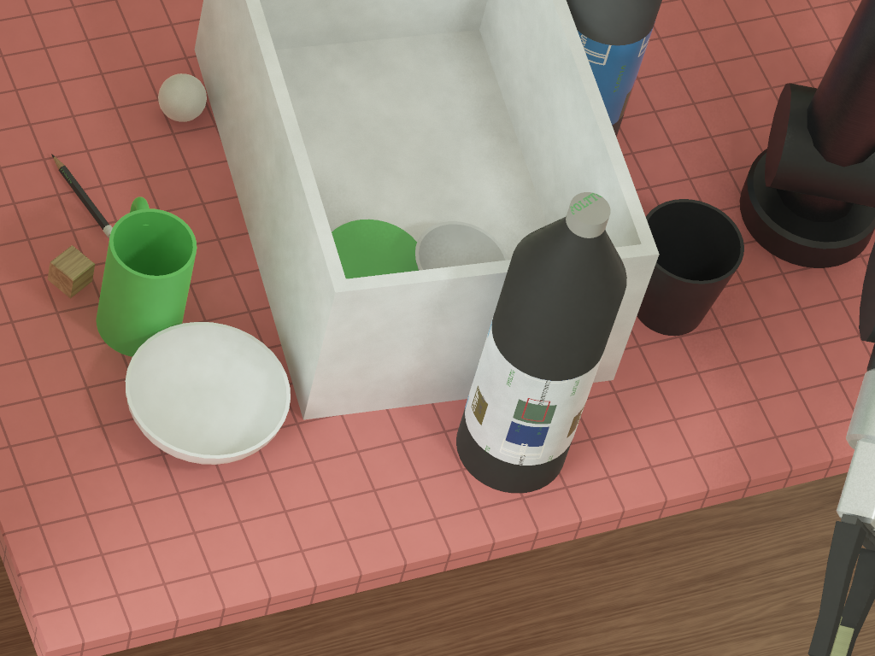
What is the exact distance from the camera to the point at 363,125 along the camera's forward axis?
3.12 m

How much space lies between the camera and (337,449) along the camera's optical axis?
2.93 metres

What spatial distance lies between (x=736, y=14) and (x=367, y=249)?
445 mm

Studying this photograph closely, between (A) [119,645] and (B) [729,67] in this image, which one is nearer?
(A) [119,645]

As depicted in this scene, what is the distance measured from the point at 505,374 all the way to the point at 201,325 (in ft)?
0.86

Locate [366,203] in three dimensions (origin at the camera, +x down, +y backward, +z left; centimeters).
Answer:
(-10.2, -307.1, 5.9)

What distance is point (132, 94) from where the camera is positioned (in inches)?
122.04

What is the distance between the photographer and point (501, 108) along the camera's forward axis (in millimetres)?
3155

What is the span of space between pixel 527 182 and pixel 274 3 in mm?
257

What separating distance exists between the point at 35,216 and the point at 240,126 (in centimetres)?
18.0

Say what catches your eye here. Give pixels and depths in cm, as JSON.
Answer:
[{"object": "bottle", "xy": [543, 350], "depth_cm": 277.9}, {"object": "cube", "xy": [71, 272], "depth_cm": 295.1}]

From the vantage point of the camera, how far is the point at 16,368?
2.92 metres

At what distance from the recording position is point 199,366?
2.94 meters

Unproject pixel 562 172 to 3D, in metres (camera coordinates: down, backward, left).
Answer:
(-0.127, -3.037, -0.102)

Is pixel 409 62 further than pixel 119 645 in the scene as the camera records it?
Yes

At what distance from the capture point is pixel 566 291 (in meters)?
2.73

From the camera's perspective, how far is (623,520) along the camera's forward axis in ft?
9.69

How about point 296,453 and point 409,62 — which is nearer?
point 296,453
